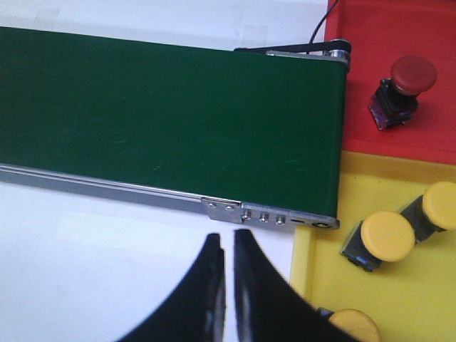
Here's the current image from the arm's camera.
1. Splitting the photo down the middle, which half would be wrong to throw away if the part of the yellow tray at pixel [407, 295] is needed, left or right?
right
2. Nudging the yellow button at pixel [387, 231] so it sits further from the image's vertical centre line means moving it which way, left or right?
right
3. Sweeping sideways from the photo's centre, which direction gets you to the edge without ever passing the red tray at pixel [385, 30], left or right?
left
